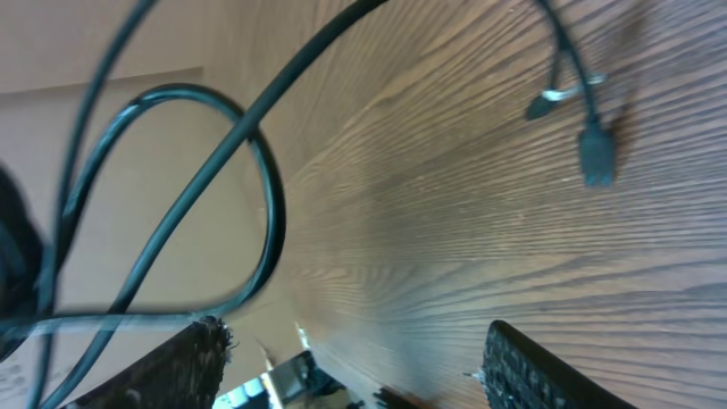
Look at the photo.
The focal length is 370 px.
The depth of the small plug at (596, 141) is 18.8 cm.
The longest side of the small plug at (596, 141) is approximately 3.4 cm.
